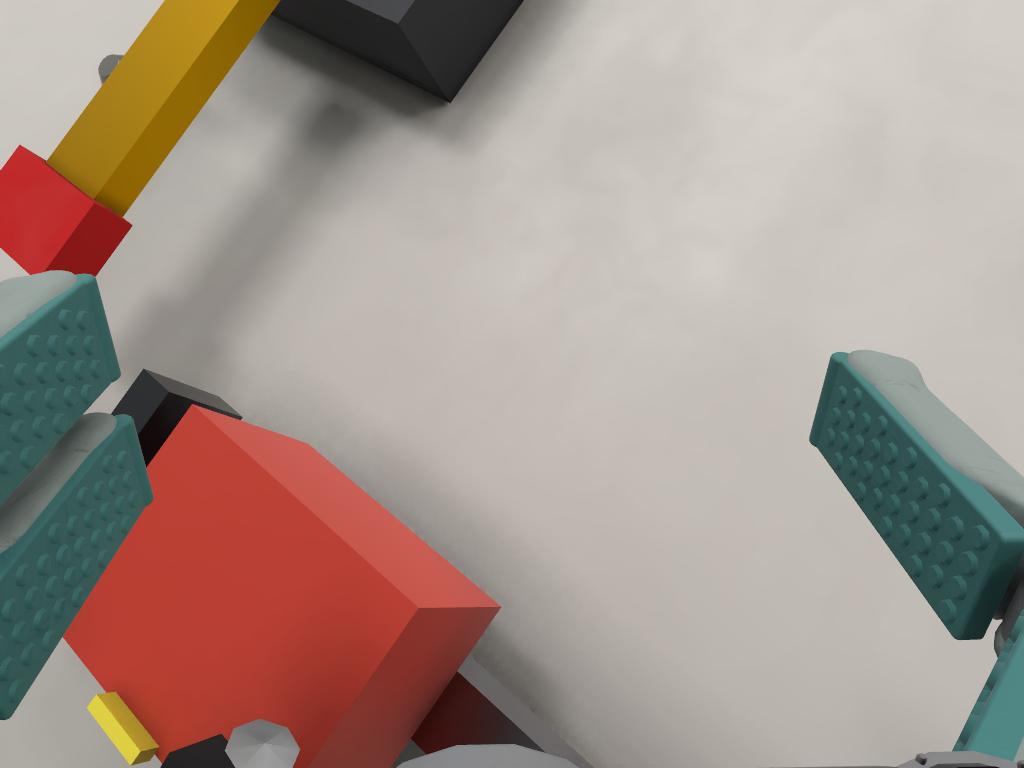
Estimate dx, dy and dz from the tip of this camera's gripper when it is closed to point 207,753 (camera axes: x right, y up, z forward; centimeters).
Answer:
(-5.8, -7.5, 2.5)

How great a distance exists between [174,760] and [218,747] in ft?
0.036

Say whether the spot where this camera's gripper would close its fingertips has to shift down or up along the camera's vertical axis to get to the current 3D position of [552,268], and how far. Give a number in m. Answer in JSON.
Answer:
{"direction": "up", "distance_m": 0.047}

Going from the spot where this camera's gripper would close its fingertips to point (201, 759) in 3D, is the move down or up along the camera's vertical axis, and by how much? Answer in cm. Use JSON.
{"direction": "down", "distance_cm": 7.5}

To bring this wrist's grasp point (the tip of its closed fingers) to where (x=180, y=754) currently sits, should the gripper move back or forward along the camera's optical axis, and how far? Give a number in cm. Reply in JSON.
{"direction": "forward", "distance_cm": 2.1}

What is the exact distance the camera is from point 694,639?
0.242m

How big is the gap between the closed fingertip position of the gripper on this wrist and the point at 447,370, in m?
0.165

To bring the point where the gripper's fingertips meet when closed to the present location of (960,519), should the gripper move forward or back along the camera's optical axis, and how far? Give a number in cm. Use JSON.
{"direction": "back", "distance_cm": 3.5}

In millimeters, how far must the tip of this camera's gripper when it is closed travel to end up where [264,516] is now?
91

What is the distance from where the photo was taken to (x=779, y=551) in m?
0.241

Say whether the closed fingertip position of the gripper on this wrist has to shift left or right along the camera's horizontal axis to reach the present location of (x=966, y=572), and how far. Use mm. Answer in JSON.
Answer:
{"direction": "right", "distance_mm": 63}

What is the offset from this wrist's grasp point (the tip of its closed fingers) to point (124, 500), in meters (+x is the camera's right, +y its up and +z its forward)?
(-0.060, -0.018, -0.005)

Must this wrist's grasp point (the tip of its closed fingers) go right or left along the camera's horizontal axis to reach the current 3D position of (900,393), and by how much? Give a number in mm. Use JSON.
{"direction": "right", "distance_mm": 65}

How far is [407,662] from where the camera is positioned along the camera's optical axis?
0.616 ft

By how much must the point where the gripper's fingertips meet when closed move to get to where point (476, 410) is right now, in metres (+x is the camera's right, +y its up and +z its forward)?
(-0.008, -0.008, 0.155)

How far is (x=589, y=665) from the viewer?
0.250 m

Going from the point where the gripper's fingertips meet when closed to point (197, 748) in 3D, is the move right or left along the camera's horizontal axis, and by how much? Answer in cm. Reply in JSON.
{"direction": "left", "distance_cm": 6.0}

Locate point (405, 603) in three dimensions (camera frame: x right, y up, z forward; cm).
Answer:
(-2.5, -5.1, 17.6)
